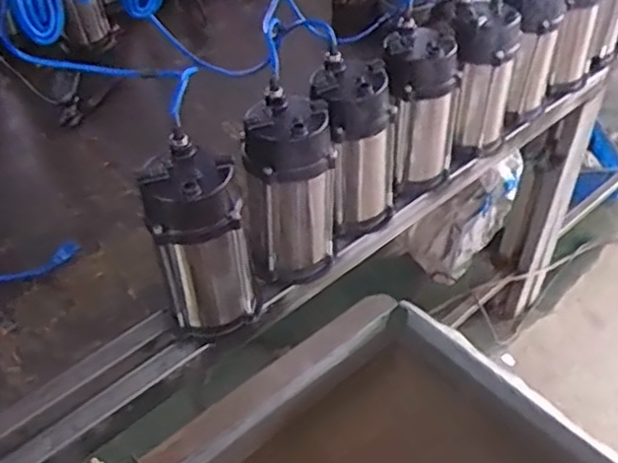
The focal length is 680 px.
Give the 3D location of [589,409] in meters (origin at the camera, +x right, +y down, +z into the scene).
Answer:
(0.708, 0.448, 1.716)

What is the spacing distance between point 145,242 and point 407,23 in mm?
533

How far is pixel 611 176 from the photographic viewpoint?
7.317 feet

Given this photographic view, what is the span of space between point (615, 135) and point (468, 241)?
1.13 m

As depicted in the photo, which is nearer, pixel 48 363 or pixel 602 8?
pixel 48 363

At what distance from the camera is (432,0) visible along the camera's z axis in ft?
5.04

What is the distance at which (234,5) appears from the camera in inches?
66.07

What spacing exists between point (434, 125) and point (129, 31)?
2.408ft

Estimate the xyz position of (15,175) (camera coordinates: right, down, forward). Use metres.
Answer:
(-0.518, -0.098, 1.182)

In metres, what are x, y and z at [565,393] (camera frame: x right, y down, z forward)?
(0.661, 0.418, 1.756)

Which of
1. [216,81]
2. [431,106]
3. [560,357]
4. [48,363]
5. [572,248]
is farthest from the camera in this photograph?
[572,248]

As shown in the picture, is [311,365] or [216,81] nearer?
[311,365]

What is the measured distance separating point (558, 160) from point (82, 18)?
1082 millimetres

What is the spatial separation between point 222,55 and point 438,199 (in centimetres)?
68.9

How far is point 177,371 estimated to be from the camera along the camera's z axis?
90.6 cm

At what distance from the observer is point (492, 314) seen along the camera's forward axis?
2.02 meters

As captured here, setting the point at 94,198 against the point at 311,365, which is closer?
the point at 311,365

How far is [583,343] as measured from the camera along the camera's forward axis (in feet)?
6.17

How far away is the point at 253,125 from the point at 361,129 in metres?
0.16

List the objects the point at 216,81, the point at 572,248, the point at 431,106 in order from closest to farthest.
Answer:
the point at 431,106 → the point at 216,81 → the point at 572,248

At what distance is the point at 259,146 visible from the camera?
87.3 cm

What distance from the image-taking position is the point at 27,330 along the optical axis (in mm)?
926

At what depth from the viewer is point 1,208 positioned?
114.1cm
